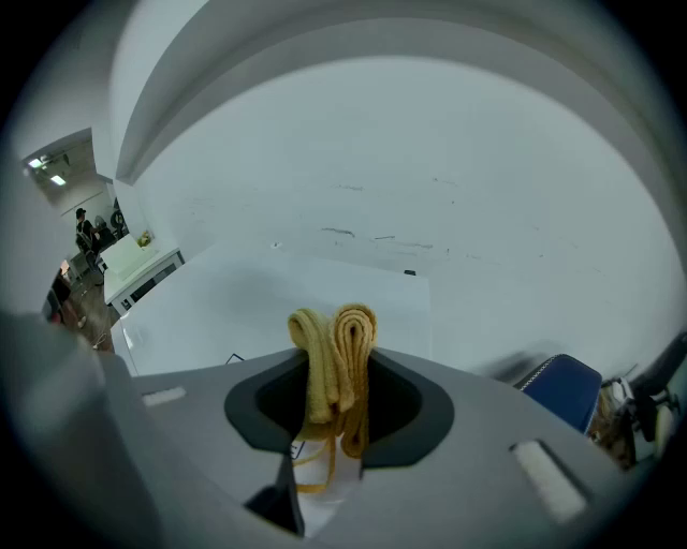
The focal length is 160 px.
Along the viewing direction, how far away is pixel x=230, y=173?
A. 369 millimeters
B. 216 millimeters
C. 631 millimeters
A
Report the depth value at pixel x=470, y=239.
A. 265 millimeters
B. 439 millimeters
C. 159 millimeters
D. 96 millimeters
A
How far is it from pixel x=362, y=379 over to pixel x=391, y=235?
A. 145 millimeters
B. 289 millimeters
B
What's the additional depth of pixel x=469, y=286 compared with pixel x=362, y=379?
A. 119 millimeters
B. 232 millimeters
B
